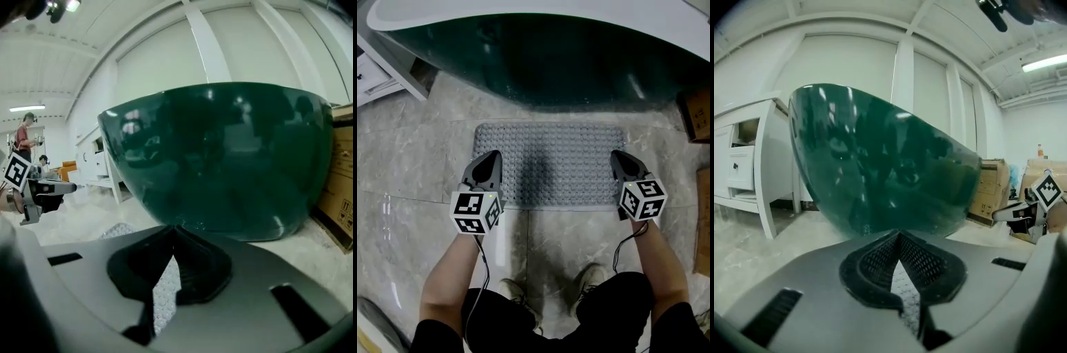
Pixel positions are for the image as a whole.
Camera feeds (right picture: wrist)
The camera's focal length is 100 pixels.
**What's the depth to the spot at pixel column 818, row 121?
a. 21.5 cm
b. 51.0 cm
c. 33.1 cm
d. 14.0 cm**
a

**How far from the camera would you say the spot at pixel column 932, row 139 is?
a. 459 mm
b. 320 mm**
b

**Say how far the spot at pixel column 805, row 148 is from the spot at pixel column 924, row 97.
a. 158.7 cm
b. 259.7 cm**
a

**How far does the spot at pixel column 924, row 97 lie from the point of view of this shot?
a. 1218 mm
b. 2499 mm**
a

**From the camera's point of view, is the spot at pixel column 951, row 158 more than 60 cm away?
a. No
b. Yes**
a

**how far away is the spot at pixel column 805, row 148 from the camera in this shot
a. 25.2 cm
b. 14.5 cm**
a

